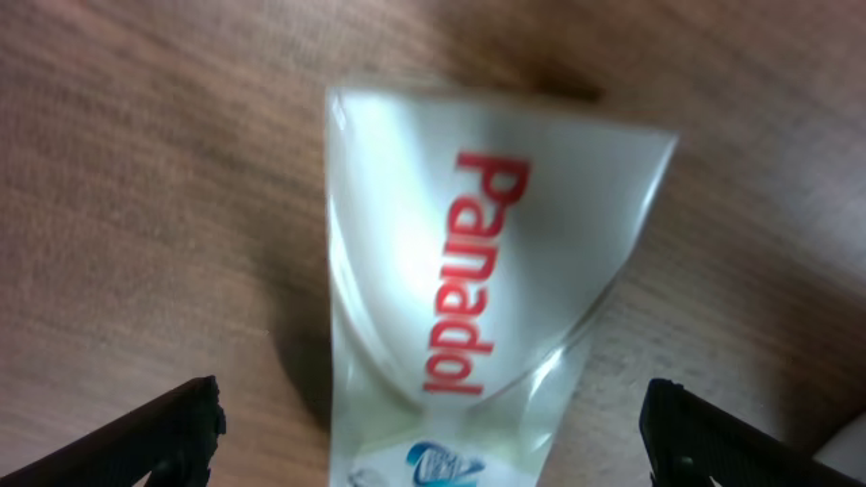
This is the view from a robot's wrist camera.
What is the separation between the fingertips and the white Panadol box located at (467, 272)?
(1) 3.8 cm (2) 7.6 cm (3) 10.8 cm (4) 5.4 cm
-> 1
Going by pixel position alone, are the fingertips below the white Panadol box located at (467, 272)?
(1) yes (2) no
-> 1
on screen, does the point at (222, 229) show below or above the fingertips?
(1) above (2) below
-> 1
